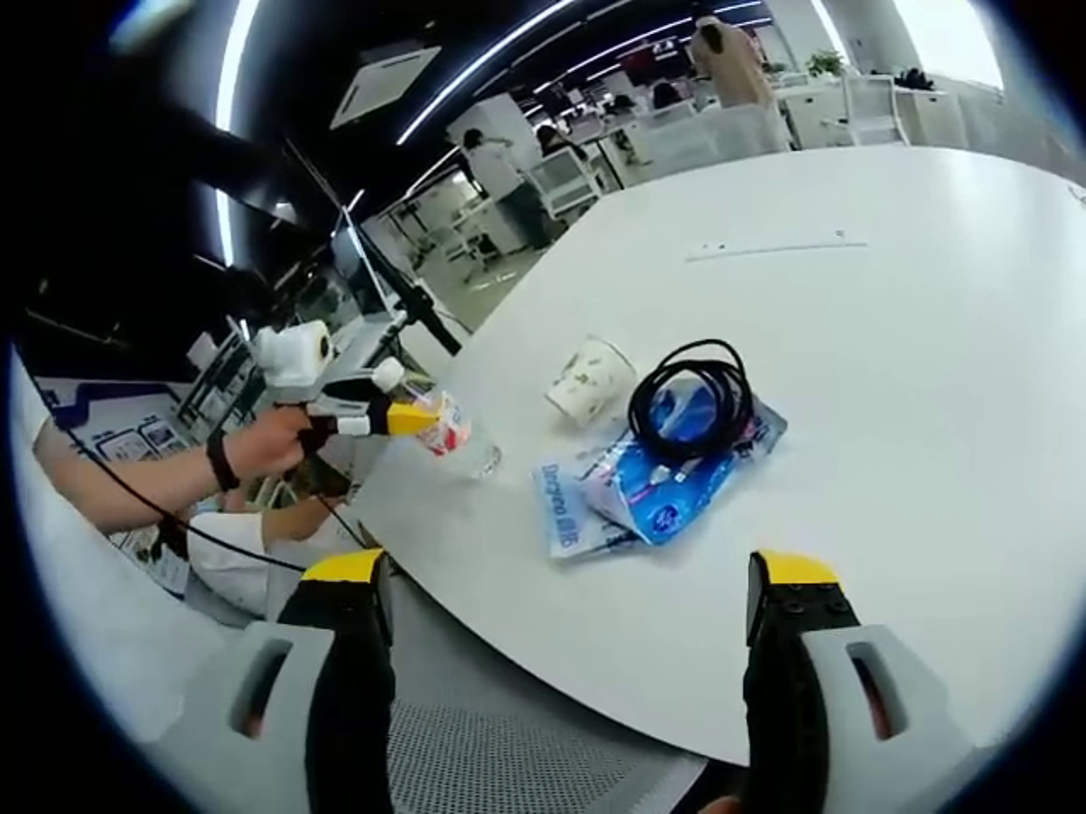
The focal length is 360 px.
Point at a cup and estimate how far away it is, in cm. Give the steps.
Pixel: (598, 373)
Edges: (561, 412), (620, 353)
Size in pixels = √((620 - 561)² + (412 - 353)²) = 83 px
Actual size ≈ 8.3 cm
Distance from the camera = focal length · actual size / size in pixels = 360 · 8.3 / 83 = 36.0 cm
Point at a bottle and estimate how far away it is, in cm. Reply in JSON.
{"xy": [453, 440], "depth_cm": 35.4}
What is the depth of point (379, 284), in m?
0.578
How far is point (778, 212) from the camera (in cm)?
48.2
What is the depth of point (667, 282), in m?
0.502
